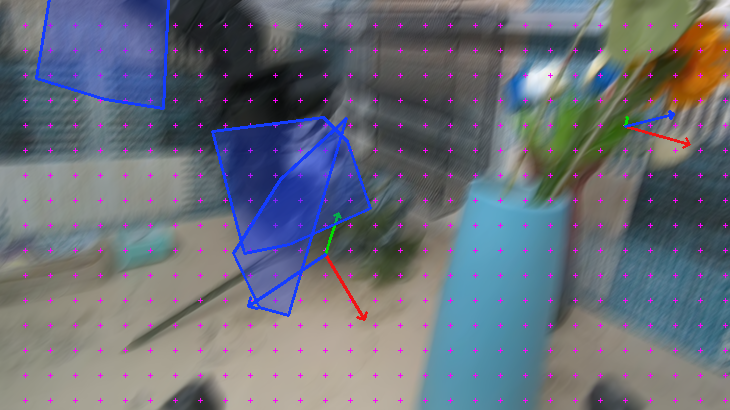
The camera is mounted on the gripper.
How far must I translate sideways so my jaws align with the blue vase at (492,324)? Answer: Centering the tool tip on the blue vase at (492,324) calls for a sideways translation of 6.7 cm right.
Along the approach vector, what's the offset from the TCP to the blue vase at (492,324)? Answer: Moving straight along its axis, the tool tip reaches the level of the blue vase at (492,324) after 13.7 cm.
